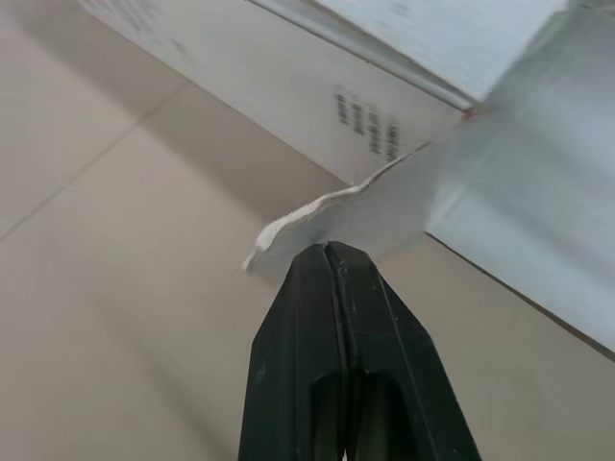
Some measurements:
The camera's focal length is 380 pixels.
**Question:** What's the depth of pixel [368, 325] in this frame? Reply in plain English.
**Answer:** 6 centimetres or so.

**Question:** Compute the norm of the vector from pixel [59, 60] to pixel [368, 325]. Reply in plain English.
**Answer:** I'd say 26 centimetres.

**Question:** Find the distance between pixel [334, 93] and the camera. Reply in plain English.
**Answer:** About 11 centimetres.

**Question:** distance camera pixel [233, 182]
Reply in plain English.
**Answer:** That's 18 centimetres.

**Question:** the depth at pixel [289, 134]? Reply in plain English.
**Answer:** The depth is 16 centimetres.

